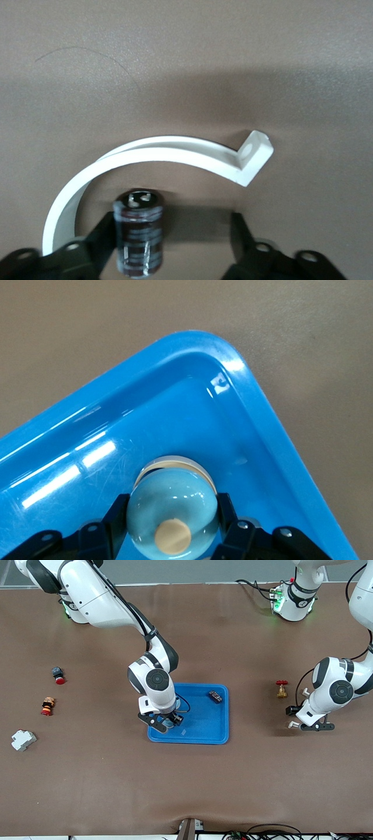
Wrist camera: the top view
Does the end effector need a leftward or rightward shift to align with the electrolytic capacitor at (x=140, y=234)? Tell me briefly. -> Measured against the claw, the electrolytic capacitor at (x=140, y=234) lies left.
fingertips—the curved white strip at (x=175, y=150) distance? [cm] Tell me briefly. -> The distance separating the curved white strip at (x=175, y=150) from the fingertips is 7.5cm.
